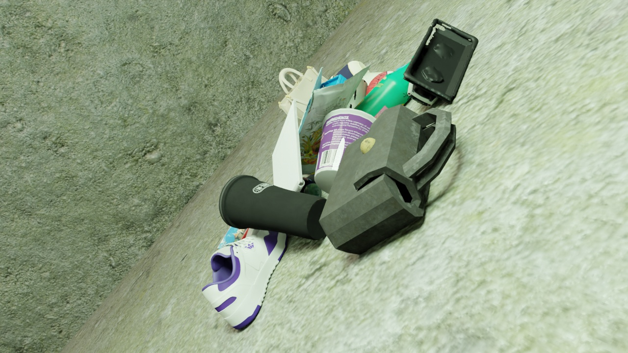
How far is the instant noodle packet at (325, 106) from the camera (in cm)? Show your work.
Edges: (368, 66), (301, 166)
Physical size across the view ≈ 24.0 cm
Size in the image = √((368 − 301)² + (166 − 66)²) = 120 px
Focal length ≈ 450 px
Distance = focal length × physical size ÷ size in the image = 450 × 24.0 ÷ 120 = 90.0 cm
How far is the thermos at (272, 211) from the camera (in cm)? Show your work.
Edges: (219, 198), (321, 214)
Physical size across the view ≈ 18.7 cm
Size in the image = √((321 − 219)² + (214 − 198)²) = 103 px
Distance = focal length × physical size ÷ size in the image = 450 × 18.7 ÷ 103 = 81.7 cm
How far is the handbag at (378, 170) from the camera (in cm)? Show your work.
Edges: (427, 110), (360, 254)
Physical size across the view ≈ 21.7 cm
Size in the image = √((427 − 360)² + (254 − 110)²) = 159 px
Distance = focal length × physical size ÷ size in the image = 450 × 21.7 ÷ 159 = 61.4 cm
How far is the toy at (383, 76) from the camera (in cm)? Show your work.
Edges: (366, 88), (407, 65)
Physical size across the view ≈ 10.2 cm
Size in the image = √((407 − 366)² + (88 − 65)²) = 47 px
Distance = focal length × physical size ÷ size in the image = 450 × 10.2 ÷ 47 = 97.7 cm
